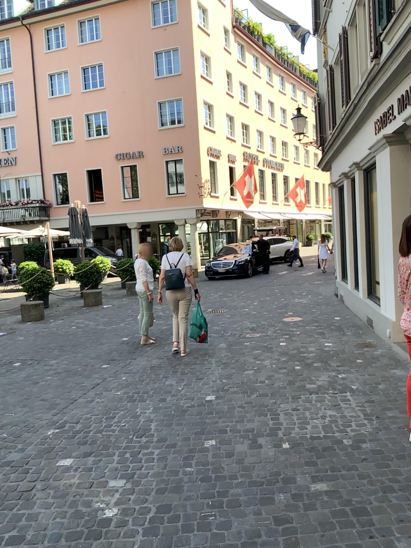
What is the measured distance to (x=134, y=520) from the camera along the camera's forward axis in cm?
261

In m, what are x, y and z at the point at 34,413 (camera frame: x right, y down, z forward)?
(-1.67, 1.36, 4.43)

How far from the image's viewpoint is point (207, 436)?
3.62 meters

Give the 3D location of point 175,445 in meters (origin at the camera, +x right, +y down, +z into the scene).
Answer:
(-0.24, 1.33, 3.52)

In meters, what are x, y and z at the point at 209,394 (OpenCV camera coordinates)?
(0.03, 1.22, 4.61)

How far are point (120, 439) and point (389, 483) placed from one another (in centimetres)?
206

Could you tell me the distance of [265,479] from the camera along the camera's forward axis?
2.91m

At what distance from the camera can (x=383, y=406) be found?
3.93m

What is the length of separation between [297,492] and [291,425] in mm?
967

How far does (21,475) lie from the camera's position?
322cm

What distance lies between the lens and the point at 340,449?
322 centimetres

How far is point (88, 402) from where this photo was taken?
464 cm

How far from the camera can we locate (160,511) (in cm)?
267

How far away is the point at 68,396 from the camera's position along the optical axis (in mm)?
4875
